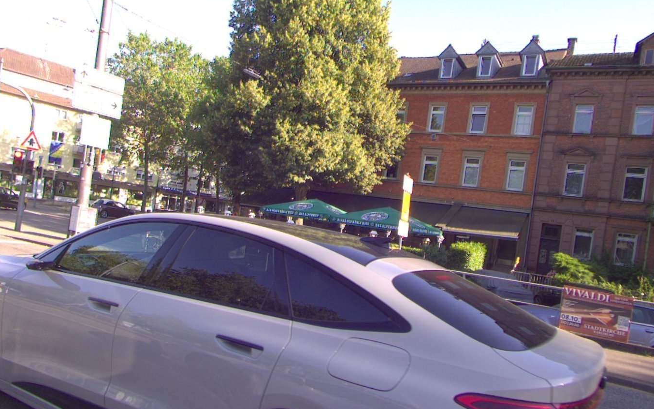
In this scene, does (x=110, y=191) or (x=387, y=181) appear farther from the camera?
(x=110, y=191)

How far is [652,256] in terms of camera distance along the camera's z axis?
26698 millimetres

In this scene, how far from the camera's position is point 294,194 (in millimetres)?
36668

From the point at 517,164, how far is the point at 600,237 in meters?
8.43

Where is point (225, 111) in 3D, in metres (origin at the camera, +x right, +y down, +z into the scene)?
(-5.80, -5.08, 27.29)

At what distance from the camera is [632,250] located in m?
27.8

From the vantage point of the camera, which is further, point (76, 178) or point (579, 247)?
point (76, 178)

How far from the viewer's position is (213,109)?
28674 mm

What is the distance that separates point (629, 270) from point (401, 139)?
1486cm

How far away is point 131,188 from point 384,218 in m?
52.4

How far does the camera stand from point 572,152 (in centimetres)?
2889

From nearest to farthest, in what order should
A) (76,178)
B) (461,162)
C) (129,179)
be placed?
1. (461,162)
2. (76,178)
3. (129,179)

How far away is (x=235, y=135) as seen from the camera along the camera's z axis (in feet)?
94.3

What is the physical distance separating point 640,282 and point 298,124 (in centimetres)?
2016

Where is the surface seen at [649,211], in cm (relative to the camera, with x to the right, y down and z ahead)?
(1795, 40, 2698)

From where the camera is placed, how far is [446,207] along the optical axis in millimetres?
32033

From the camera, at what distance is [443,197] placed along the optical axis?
3251cm

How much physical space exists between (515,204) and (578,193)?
3583 mm

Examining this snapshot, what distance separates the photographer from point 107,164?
6228cm

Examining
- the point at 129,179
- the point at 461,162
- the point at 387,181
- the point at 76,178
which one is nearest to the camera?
the point at 461,162

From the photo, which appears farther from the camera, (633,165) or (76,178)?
(76,178)

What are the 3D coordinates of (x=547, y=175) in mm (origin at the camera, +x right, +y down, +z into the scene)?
(13418, -1657, 29503)

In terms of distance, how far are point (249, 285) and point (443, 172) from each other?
29.9 metres
